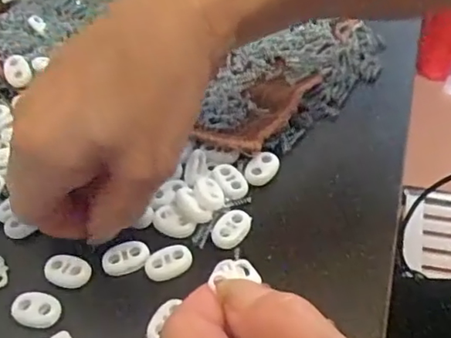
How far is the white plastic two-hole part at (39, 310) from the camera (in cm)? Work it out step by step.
Edges: (10, 310), (62, 310)
Real size ≈ 2.3 cm
Size in the image = 62 - 10 = 52 px
Focal length ≈ 560 px
Depth = focal length * real size / size in the image = 560 * 2.3 / 52 = 24.8 cm
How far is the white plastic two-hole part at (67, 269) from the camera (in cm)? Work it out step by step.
Edges: (43, 271), (92, 271)
Real size ≈ 2.3 cm
Size in the image = 92 - 43 = 49 px
Depth = focal length * real size / size in the image = 560 * 2.3 / 49 = 26.3 cm
